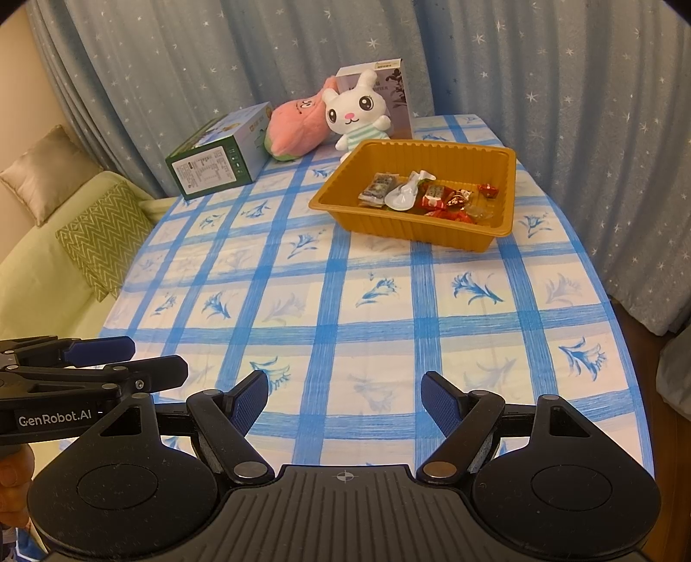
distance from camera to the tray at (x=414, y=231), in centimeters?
~41.3 centimeters
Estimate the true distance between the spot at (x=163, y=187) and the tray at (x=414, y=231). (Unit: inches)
~55.9 inches
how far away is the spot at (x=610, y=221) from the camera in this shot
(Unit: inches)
~29.7 inches
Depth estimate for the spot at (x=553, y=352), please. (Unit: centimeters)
~28.7 centimeters
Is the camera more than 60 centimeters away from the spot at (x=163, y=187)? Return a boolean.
true
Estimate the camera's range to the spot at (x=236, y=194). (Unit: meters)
~0.661 meters
